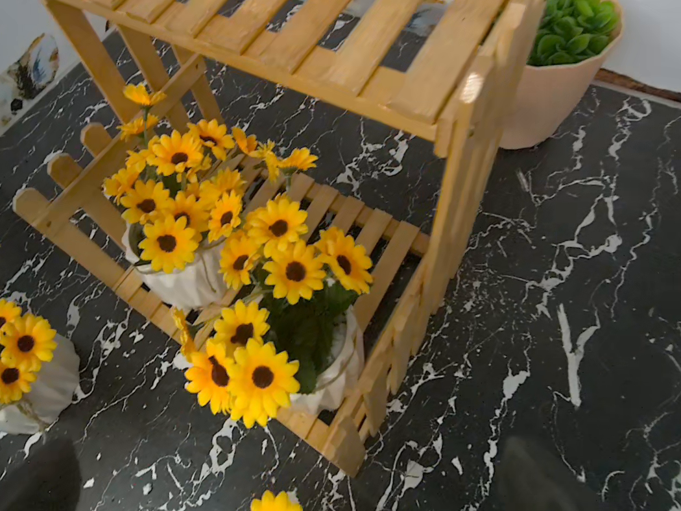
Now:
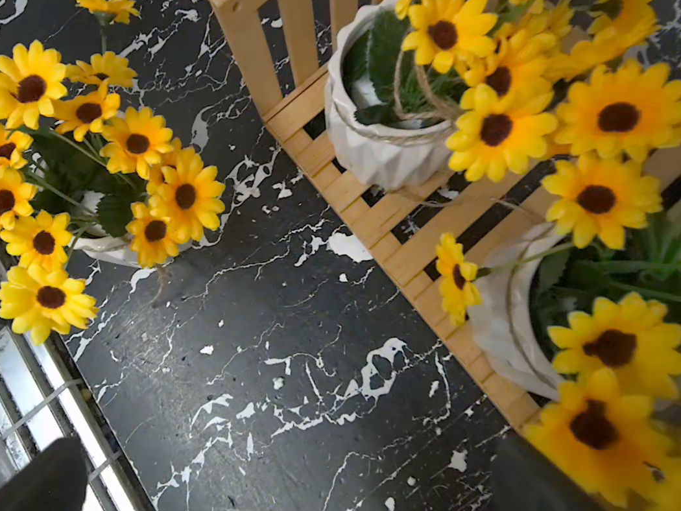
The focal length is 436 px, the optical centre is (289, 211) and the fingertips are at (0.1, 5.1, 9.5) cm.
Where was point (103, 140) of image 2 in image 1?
out of view
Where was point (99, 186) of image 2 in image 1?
out of view
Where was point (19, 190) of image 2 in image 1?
out of view
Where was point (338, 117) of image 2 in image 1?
[136, 269]
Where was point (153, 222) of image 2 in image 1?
[7, 369]
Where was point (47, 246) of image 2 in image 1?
out of view
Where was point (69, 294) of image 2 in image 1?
out of view
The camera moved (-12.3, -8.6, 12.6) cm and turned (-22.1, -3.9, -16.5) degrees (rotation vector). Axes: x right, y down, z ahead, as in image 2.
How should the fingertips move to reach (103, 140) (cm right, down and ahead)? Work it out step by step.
In image 1: out of view, so can't triangulate
Depth ≈ 23.0 cm
Right of the camera ≈ -9.8 cm
Down from the camera ≈ -3.5 cm
From the fingertips = (right, down, depth) − fingertips = (-9.8, -3.5, 23.0) − (0.1, 5.1, 9.5) = (-9.9, -8.6, 13.5) cm
Between the fingers? no
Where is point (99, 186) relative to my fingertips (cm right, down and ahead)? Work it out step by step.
In image 1: out of view, so can't triangulate
Depth ≈ 25.5 cm
Right of the camera ≈ -11.1 cm
Down from the camera ≈ -1.3 cm
From the fingertips = (right, down, depth) − fingertips = (-11.1, -1.3, 25.5) − (0.1, 5.1, 9.5) = (-11.2, -6.4, 16.0) cm
Between the fingers? no
